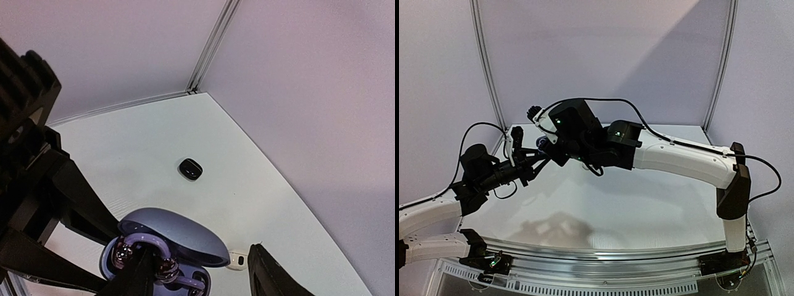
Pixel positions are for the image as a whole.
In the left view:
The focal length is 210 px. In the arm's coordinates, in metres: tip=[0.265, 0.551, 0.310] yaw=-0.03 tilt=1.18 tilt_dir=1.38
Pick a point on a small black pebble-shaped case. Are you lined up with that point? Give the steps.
Small black pebble-shaped case: pixel (190, 168)
Going straight down, the gripper lands at: (200, 255)
Error right in the image ≈ 0.086 m (measured in the arm's xy plane; from this camera angle, the point appears left of the landing spot)
Error up in the image ≈ 0.268 m
Image right, in the arm's axes = (cos(yaw), sin(yaw)) = (cos(-0.03), sin(-0.03)) = (1.000, -0.030)
Image up, in the arm's axes = (-sin(yaw), cos(yaw)) = (0.030, 1.000)
Move = error right * image right + error up * image up = 0.086 * (1.000, -0.030) + 0.268 * (0.030, 1.000) = (0.094, 0.265) m
New position = tip + move = (0.265, 0.551) + (0.094, 0.265) = (0.359, 0.816) m
Length of the move = sqrt(0.094^2 + 0.265^2) = 0.281 m
Lined up (within 0.02 m)? 0.281 >= 0.02, so no
